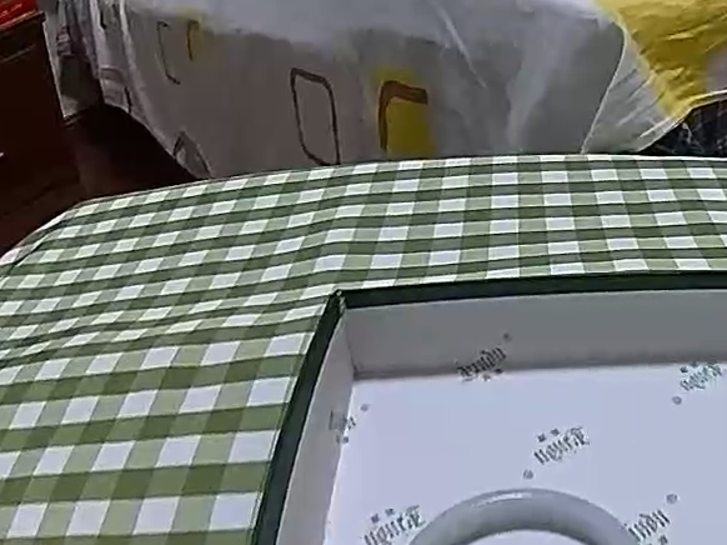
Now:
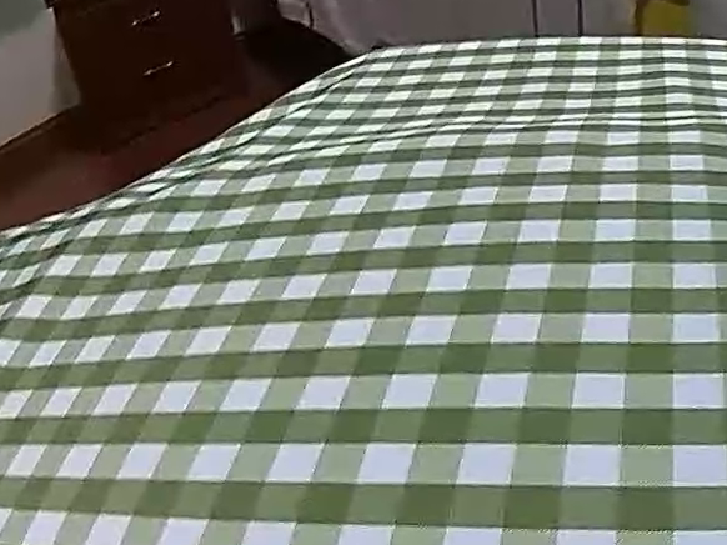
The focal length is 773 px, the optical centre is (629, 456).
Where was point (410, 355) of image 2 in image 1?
out of view
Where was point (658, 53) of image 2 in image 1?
[342, 189]
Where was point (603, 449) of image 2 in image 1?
out of view
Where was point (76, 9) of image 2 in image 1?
out of view
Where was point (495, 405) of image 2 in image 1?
out of view
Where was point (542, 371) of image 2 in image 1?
out of view
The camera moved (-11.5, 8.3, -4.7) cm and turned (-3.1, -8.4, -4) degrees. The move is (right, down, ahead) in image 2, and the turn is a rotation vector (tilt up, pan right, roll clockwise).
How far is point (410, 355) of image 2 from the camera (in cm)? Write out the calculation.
Match in image 1: out of view, so can't triangulate
Estimated depth ≈ 23.9 cm
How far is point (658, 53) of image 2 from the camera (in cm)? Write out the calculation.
Match in image 1: (342, 189)
Lens distortion: too large to triangulate
Estimated depth ≈ 46.7 cm
